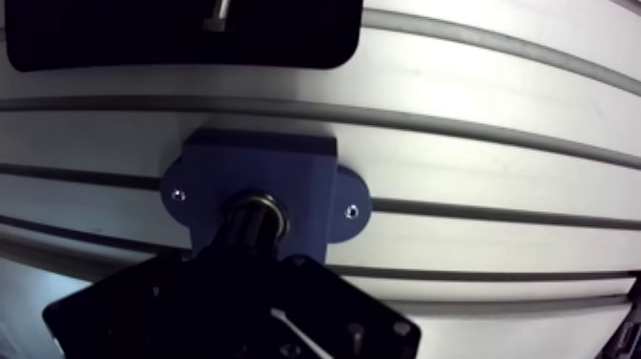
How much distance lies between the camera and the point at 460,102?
174 mm

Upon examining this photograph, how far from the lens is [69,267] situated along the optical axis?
234 mm

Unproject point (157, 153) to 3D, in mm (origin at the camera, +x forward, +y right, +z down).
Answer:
(193, -90, -21)

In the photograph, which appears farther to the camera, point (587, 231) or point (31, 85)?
point (587, 231)

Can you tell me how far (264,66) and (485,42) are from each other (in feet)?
0.37

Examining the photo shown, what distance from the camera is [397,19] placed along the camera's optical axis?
0.16 m

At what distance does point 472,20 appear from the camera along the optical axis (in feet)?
0.50

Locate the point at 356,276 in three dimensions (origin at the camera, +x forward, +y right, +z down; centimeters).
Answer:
(23.1, 2.6, 5.6)

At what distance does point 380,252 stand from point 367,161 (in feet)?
0.20

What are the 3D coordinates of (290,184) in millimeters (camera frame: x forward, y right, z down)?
(173, -12, -2)

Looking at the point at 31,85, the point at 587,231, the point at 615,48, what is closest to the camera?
the point at 615,48

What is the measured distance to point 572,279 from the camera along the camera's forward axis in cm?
23.1

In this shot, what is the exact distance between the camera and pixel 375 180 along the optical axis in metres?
0.20

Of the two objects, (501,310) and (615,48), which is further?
(501,310)

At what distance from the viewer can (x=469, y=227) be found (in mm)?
209

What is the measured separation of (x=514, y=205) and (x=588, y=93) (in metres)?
0.08

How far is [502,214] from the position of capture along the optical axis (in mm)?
207

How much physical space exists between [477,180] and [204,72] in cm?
16.0

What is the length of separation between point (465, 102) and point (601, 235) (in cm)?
16.1

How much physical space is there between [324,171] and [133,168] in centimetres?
11.7

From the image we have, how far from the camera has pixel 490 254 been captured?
0.715ft

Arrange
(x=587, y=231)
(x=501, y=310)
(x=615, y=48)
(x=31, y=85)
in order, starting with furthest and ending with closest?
(x=501, y=310) > (x=587, y=231) > (x=31, y=85) > (x=615, y=48)

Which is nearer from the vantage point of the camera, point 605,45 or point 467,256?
point 605,45
